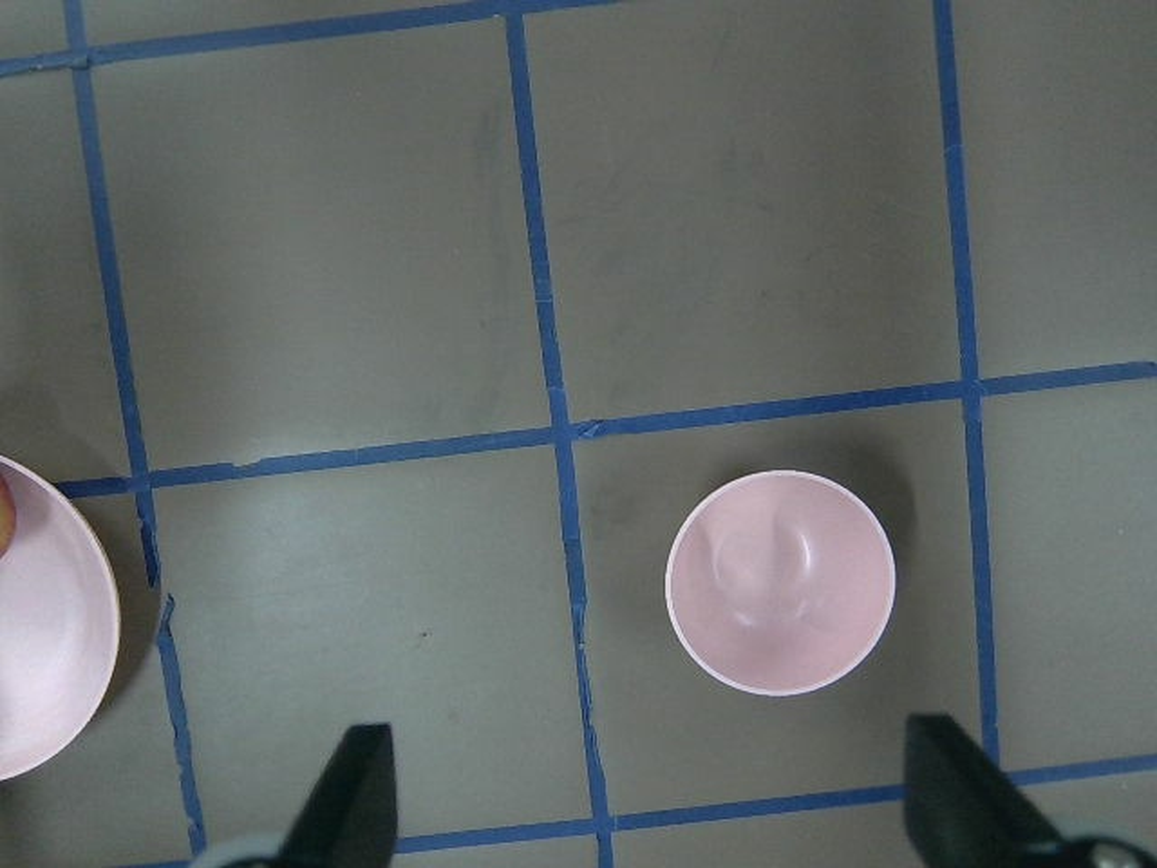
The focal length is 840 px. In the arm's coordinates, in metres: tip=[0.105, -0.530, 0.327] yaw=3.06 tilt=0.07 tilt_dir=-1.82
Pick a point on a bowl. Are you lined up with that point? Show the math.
Bowl: pixel (781, 568)
Going straight down, the gripper lands at: (602, 518)
Gap right in the image ≈ 0.104 m
Gap up in the image ≈ -0.032 m
Image right, in the arm's axes = (cos(yaw), sin(yaw)) = (cos(3.06), sin(3.06)) = (-0.997, 0.082)
Image up, in the arm's axes = (-sin(yaw), cos(yaw)) = (-0.082, -0.997)
Move = gap right · image right + gap up · image up = 0.104 · (-0.997, 0.082) + (-0.032) · (-0.082, -0.997) = (-0.101, 0.040) m
Target = tip + move = (0.105, -0.530) + (-0.101, 0.040) = (0.004, -0.490) m
Length of the move = √((-0.101)² + 0.040²) = 0.109 m
Lined up (within 0.02 m)? 0.109 ≥ 0.02, so no
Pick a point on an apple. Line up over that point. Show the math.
Apple: pixel (6, 492)
Going straight down, the gripper lands at: (602, 518)
Gap right in the image ≈ -0.329 m
Gap up in the image ≈ 0.025 m
Image right, in the arm's axes = (cos(yaw), sin(yaw)) = (cos(3.06), sin(3.06)) = (-0.997, 0.082)
Image up, in the arm's axes = (-sin(yaw), cos(yaw)) = (-0.082, -0.997)
Move = gap right · image right + gap up · image up = -0.329 · (-0.997, 0.082) + 0.025 · (-0.082, -0.997) = (0.326, -0.052) m
Target = tip + move = (0.105, -0.530) + (0.326, -0.052) = (0.431, -0.582) m
Length of the move = √(0.326² + (-0.052)²) = 0.330 m
Already lined up (within 0.02 m)? 0.330 ≥ 0.02, so no
